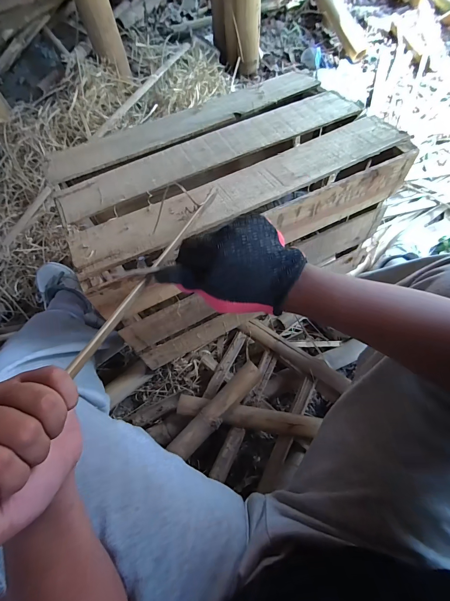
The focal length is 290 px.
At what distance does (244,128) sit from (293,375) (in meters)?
0.537

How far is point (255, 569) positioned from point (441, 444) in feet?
0.829

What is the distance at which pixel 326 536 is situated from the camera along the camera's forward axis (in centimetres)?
34.6

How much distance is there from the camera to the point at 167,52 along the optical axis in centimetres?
108.0

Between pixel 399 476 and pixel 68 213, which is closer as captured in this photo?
pixel 399 476

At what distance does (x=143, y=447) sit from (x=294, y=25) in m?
1.791

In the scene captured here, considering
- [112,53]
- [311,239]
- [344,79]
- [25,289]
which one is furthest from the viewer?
[344,79]

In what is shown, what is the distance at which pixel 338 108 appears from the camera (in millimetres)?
569

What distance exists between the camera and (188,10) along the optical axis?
4.767 ft

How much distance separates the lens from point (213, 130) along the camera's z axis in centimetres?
57.1

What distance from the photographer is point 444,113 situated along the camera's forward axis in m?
1.160

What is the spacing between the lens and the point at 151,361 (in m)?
0.657

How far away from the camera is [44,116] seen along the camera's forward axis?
0.909 metres

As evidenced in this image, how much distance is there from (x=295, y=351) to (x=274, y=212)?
35.4cm

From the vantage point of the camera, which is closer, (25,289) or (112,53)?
(25,289)

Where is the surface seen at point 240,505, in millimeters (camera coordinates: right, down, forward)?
(22, 299, 428)

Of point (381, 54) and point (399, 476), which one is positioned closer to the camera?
point (399, 476)

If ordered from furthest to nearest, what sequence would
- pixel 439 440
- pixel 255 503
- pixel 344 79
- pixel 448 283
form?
pixel 344 79, pixel 255 503, pixel 448 283, pixel 439 440

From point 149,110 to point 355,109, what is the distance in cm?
72.1

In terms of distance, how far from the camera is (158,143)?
1.836ft

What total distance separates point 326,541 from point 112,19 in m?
1.393

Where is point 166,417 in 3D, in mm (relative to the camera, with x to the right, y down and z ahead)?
(-133, 266, 669)

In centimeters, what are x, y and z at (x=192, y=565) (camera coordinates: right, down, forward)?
(-3.7, 29.3, 32.5)
